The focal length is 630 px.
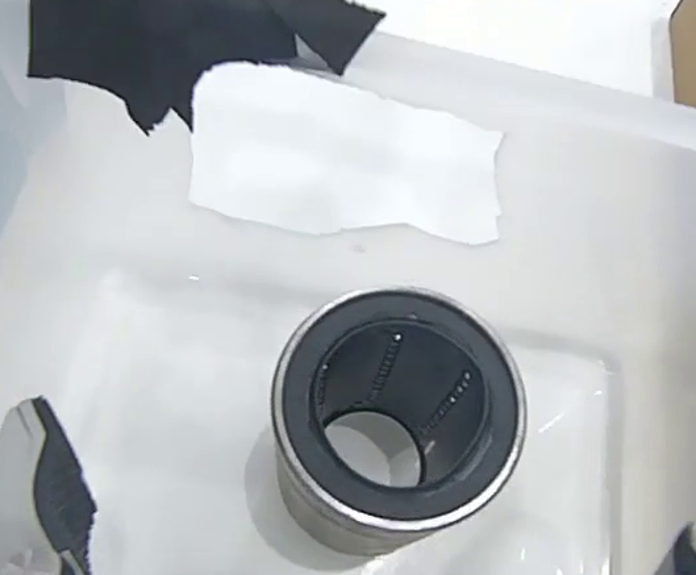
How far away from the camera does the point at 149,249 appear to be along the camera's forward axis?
0.21 meters

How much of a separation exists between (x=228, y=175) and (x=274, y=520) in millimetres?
95

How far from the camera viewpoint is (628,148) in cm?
12.9

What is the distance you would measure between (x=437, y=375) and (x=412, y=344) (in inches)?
0.44

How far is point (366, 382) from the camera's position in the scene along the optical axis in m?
0.16

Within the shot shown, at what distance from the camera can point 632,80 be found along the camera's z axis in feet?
0.87

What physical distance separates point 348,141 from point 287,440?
0.218 feet

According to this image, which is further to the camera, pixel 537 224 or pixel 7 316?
pixel 7 316

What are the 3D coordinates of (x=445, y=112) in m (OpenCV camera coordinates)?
(0.019, -0.035, 0.130)

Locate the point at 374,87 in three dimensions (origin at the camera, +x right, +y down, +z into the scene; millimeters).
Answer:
(5, -39, 128)

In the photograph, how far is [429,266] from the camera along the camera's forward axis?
7.16 inches

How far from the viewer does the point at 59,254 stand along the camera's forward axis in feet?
0.68

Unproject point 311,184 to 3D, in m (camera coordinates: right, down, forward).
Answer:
(-0.010, -0.025, 0.159)

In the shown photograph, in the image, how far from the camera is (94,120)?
0.15 metres

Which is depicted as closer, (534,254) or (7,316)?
(534,254)

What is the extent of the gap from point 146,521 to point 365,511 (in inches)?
3.52

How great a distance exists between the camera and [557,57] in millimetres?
267

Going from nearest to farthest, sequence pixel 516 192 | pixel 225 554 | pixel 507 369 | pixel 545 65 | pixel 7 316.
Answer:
pixel 507 369, pixel 516 192, pixel 225 554, pixel 7 316, pixel 545 65

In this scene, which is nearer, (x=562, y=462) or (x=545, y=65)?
(x=562, y=462)

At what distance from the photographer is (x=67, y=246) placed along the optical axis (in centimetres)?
20.7

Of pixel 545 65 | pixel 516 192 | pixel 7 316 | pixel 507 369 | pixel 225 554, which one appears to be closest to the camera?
pixel 507 369

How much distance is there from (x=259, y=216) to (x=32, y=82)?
0.195 feet

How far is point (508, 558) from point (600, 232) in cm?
9.8
